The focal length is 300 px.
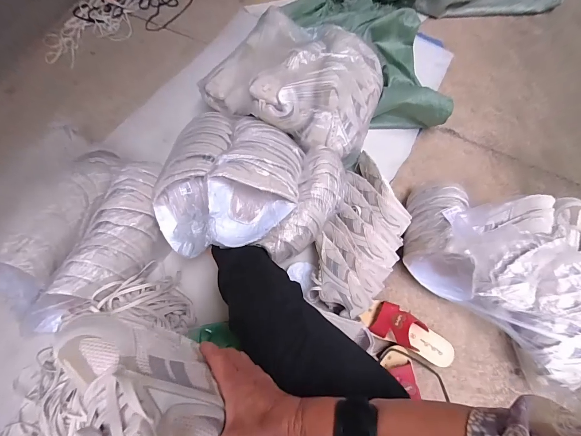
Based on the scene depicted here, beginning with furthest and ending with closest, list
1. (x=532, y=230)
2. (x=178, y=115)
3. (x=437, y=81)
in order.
(x=437, y=81) → (x=178, y=115) → (x=532, y=230)

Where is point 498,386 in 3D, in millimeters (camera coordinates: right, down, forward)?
(500, 405, 719)

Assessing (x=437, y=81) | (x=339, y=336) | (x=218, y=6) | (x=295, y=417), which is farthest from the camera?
(x=218, y=6)

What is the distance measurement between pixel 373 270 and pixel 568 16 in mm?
1293

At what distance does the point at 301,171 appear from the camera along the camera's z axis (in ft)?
2.346

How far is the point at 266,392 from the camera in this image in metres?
0.307

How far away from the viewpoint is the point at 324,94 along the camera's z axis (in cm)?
77.0

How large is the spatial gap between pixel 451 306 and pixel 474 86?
0.759m

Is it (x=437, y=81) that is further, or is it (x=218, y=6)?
(x=218, y=6)

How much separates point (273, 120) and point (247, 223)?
28.3 centimetres

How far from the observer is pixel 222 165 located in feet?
2.101

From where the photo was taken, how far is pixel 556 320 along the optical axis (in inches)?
25.47

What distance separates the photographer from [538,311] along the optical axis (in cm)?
66.1

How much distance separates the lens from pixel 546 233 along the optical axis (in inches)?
25.71

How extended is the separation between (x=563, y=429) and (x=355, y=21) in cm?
112.1

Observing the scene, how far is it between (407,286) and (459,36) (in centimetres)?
95.4

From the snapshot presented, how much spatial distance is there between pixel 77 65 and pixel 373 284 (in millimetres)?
1173

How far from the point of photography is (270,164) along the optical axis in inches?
26.02

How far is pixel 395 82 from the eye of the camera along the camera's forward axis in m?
0.933

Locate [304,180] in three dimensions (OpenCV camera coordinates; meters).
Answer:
(0.032, -0.088, 0.711)

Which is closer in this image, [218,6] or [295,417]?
[295,417]

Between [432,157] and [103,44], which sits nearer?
[432,157]

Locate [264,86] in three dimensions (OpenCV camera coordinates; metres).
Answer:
(-0.061, -0.310, 0.719)
